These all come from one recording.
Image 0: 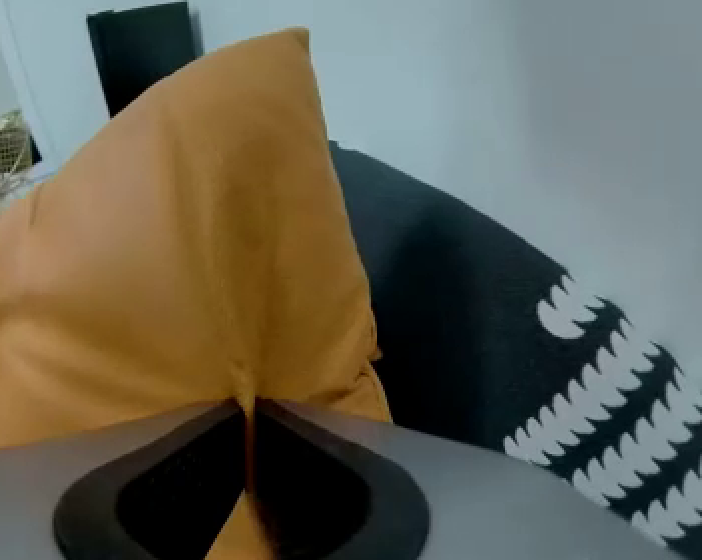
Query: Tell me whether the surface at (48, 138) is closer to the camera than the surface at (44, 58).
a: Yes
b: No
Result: b
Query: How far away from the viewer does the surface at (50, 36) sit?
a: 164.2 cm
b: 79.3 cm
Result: b
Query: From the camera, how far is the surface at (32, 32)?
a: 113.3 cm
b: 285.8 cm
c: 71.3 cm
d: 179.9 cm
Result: c
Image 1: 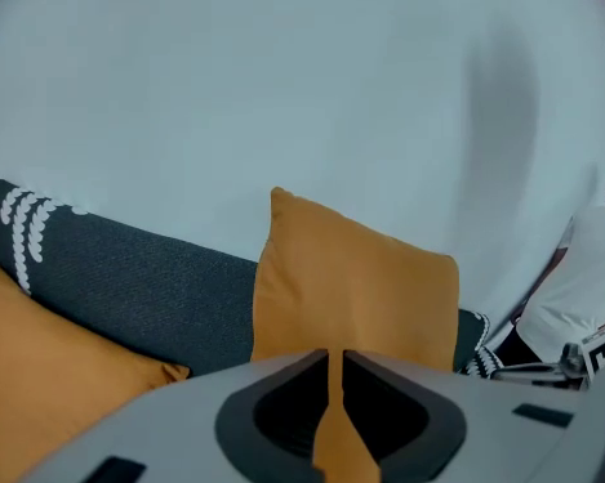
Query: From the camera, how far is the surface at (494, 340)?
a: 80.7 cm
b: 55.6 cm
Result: b
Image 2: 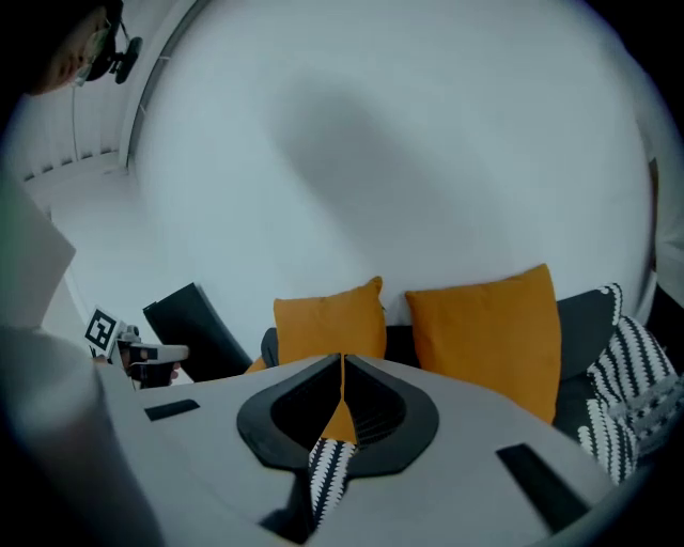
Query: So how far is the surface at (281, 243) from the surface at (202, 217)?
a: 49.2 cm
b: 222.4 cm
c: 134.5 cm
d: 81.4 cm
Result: a
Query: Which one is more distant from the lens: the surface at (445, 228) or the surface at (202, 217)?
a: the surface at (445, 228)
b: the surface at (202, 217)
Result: b
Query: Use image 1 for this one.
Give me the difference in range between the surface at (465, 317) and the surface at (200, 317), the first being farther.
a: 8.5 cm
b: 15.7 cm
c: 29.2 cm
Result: b
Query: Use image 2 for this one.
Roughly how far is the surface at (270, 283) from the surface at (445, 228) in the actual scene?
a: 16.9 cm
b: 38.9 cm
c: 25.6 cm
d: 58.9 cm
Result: d
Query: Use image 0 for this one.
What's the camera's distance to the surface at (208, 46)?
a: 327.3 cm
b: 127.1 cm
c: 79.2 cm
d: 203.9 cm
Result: c
